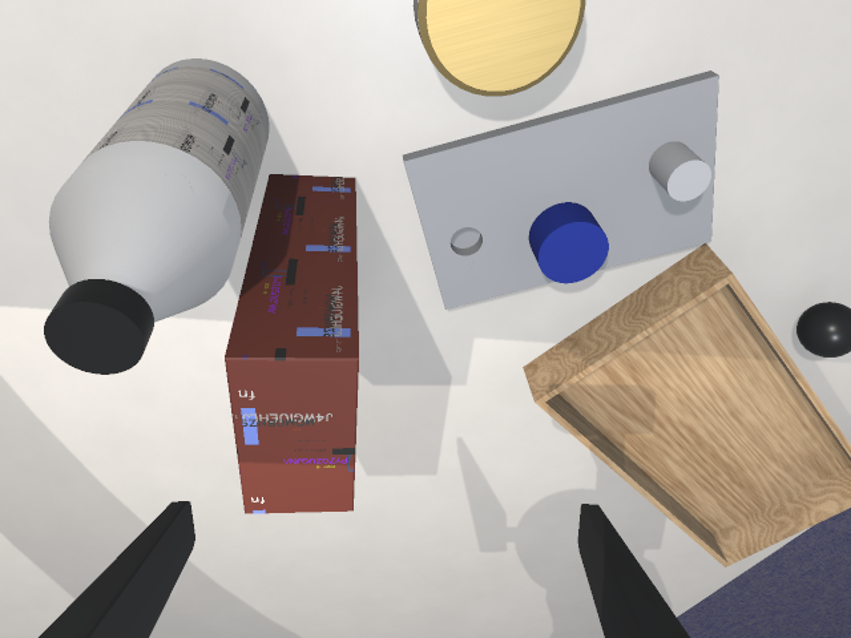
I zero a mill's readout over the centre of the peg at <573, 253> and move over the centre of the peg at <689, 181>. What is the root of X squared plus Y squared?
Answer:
Approx. 7.9 centimeters.
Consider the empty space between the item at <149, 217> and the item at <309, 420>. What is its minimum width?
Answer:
Approx. 1.0 centimeters.
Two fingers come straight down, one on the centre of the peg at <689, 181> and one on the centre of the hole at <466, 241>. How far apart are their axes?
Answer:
Approx. 13.7 centimeters.
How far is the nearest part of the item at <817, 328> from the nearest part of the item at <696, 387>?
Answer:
Approx. 1.3 centimeters.
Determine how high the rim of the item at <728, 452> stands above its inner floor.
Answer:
Approx. 3.5 centimeters.
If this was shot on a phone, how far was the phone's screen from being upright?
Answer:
Approx. 53 degrees.
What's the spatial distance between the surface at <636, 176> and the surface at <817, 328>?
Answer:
Approx. 19.9 centimeters.
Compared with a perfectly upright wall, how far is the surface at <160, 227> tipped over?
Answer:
Approx. 28 degrees.
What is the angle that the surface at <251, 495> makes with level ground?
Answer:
Approx. 0 degrees.
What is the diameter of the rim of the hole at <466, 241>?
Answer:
Approx. 2.2 centimeters.
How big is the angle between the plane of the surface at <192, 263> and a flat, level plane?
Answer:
Approx. 62 degrees.
